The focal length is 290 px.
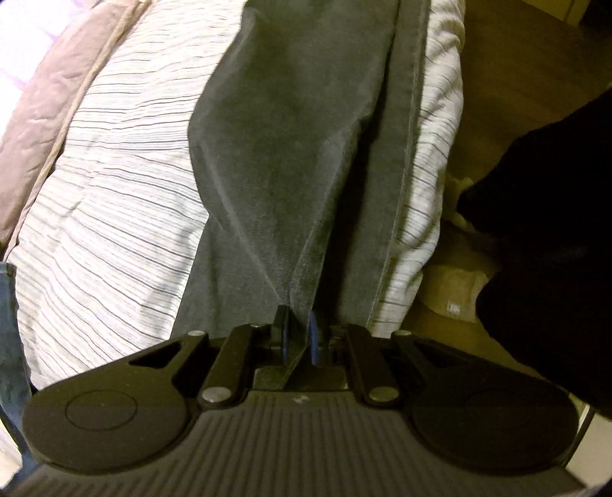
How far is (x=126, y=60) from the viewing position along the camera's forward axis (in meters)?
0.369

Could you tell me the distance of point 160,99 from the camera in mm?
311

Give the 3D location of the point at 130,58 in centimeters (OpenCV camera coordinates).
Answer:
(-32.8, -36.1, 36.7)

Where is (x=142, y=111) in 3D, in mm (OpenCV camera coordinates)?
(-227, -195, 317)

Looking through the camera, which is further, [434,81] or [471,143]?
[471,143]

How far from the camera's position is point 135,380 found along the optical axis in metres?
0.063

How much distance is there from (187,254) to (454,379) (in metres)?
0.265

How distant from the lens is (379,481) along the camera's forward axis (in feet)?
0.125

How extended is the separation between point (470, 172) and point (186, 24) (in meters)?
0.882

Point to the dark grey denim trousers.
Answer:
(298, 153)

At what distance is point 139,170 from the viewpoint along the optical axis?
0.980 feet

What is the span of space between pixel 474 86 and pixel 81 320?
131.8 cm

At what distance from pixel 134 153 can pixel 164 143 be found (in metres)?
0.051

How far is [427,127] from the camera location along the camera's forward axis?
0.235m

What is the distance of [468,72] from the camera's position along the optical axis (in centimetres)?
83.0

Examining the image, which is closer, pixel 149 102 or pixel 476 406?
pixel 476 406

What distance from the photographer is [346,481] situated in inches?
1.53

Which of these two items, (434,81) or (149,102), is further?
(149,102)
